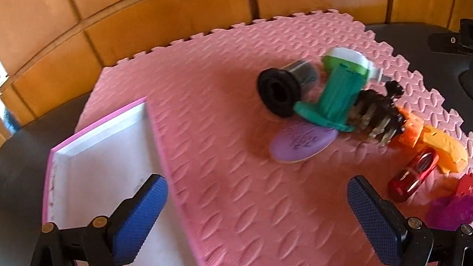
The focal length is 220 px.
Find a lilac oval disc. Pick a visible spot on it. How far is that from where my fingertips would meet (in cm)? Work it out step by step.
Where the fingertips would meet: at (256, 168), depth ≈ 13.1 cm
Lilac oval disc: at (300, 139), depth ≈ 19.1 cm
Ahead = object depth − fingertip depth = 19.1 − 13.1 = 6.0 cm
Right of the fingertips ≈ 3.9 cm
Down from the fingertips ≈ -1.1 cm
Distance = √(ahead² + right² + down²) = √(6.0² + 3.9² + (-1.1)²) = 7.2 cm
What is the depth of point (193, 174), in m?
0.21
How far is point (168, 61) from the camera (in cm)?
37.0
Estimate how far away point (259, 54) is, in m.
0.34
